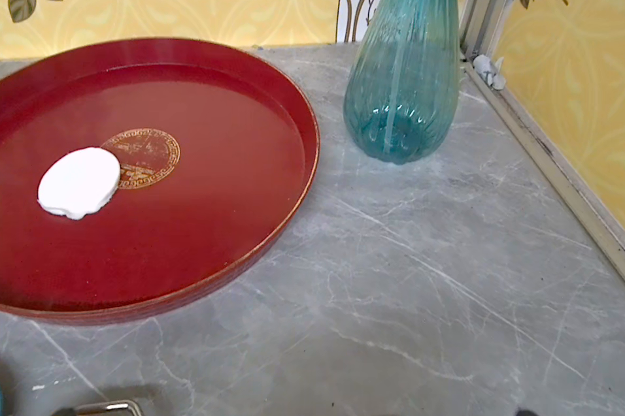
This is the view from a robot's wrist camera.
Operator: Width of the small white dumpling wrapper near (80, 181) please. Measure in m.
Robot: 0.063 meters
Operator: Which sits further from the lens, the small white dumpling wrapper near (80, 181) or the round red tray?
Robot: The round red tray
